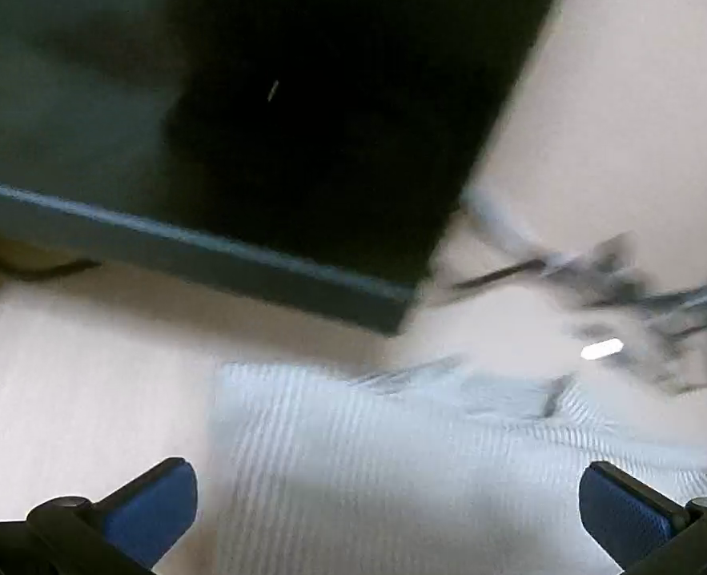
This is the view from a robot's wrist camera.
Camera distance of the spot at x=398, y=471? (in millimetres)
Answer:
241
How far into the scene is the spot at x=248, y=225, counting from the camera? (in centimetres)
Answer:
16.8
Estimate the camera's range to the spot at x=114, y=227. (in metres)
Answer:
0.161
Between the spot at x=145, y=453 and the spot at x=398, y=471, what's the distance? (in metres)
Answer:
0.104
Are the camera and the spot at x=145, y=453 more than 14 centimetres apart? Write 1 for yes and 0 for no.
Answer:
1
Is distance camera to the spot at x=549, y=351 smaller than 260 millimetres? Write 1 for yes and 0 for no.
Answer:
0
